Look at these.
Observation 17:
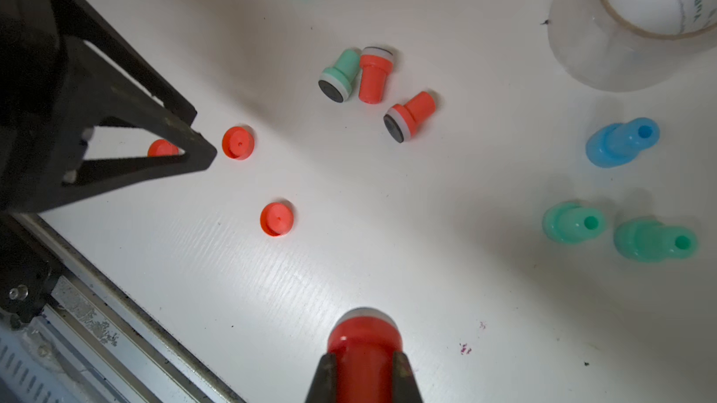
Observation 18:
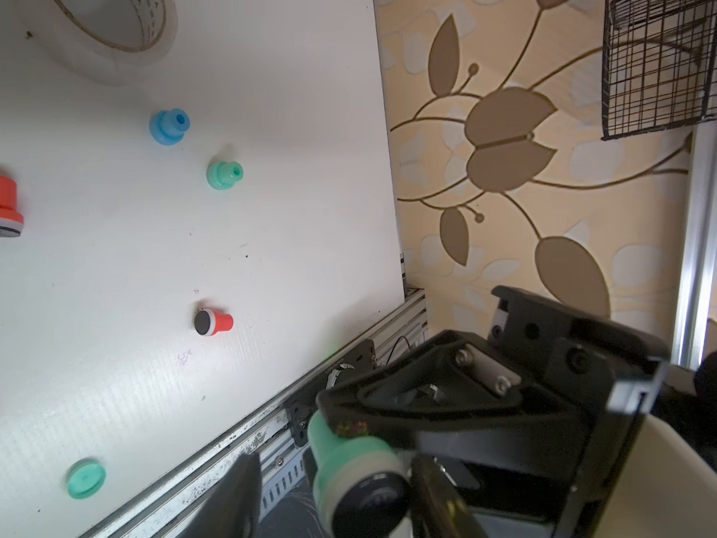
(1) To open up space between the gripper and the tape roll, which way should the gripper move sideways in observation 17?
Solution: Left
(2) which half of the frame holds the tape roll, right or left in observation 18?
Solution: Left
